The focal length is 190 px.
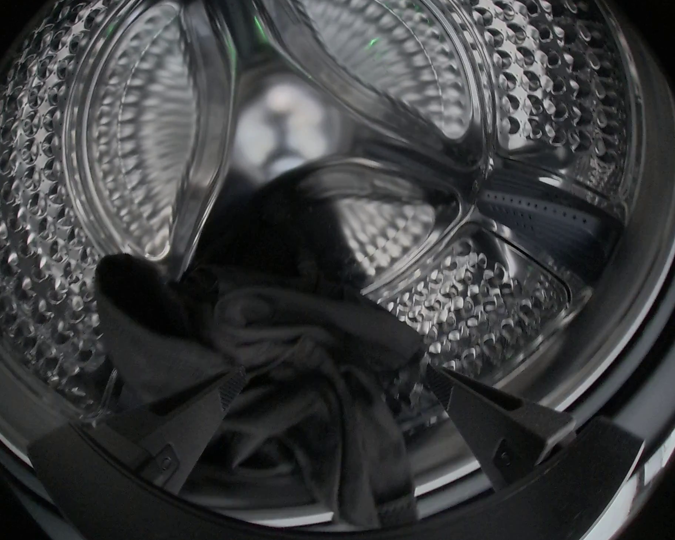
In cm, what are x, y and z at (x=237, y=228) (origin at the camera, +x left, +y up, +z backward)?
(9.3, 4.0, -16.6)

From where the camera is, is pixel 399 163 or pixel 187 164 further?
pixel 399 163

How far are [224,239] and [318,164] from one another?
0.112m

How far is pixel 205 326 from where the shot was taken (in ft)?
0.326

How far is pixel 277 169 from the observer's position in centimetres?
14.4

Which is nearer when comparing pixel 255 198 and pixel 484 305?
pixel 255 198

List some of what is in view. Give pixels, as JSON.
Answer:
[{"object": "drum", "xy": [510, 100]}]

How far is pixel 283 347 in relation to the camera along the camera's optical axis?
0.118m

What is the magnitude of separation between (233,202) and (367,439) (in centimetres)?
19.5

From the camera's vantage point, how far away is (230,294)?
114mm

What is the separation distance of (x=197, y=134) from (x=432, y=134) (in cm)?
22.6

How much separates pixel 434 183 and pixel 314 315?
20.5 cm

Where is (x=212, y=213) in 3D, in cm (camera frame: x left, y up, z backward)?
(10.9, 5.0, -14.7)

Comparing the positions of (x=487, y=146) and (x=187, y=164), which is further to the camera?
(x=487, y=146)

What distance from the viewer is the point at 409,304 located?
0.270 metres

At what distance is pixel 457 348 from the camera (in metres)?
0.198

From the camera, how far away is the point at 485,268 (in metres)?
0.208

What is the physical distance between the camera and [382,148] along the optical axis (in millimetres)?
161
